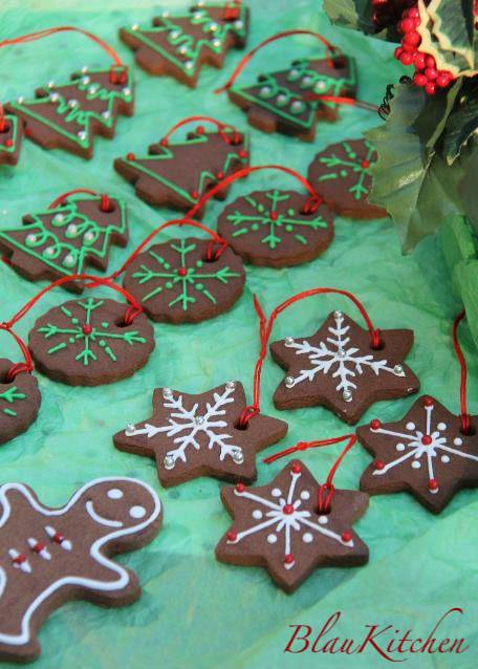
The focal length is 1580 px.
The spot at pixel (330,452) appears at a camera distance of 66.7 cm.
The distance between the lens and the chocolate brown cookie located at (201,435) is 66.0 cm.
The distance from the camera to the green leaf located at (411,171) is 65.5 cm.
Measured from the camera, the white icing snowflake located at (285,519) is 62.9 cm away.
